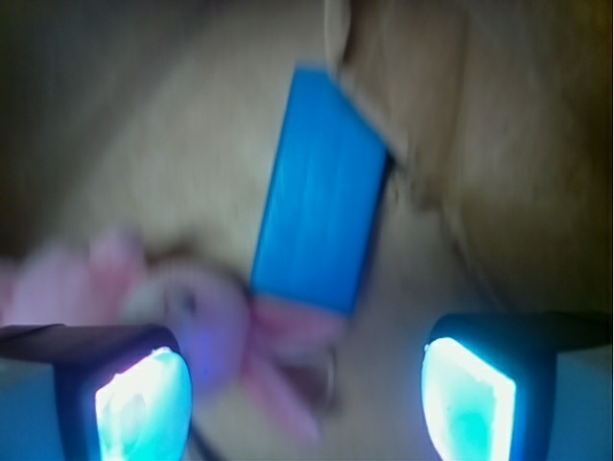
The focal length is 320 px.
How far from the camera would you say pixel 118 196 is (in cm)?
10.6

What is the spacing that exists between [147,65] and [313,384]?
0.373 feet

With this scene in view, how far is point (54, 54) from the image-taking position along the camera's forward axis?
0.09 m

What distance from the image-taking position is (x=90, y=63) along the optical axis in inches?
3.60

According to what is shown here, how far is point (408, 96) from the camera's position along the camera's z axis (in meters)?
0.08

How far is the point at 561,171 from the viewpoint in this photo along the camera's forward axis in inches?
3.36

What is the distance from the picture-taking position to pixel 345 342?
9.6cm

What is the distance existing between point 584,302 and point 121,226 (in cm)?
14.7

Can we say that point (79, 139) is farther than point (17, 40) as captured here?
Yes

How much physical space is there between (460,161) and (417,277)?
0.117ft

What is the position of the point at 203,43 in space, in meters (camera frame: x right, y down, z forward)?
(-0.028, -0.062, 0.099)

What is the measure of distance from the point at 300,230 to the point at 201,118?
0.05 m

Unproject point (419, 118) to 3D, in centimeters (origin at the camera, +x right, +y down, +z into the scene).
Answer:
(3.4, -3.1, 8.2)

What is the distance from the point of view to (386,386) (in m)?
0.09

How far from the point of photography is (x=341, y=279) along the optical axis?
0.08 meters

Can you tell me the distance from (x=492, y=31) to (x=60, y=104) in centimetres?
13.2

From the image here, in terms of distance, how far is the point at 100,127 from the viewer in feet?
0.33

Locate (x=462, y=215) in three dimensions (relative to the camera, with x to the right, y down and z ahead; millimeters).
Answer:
(49, -6, 89)

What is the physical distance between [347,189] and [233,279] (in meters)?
0.05
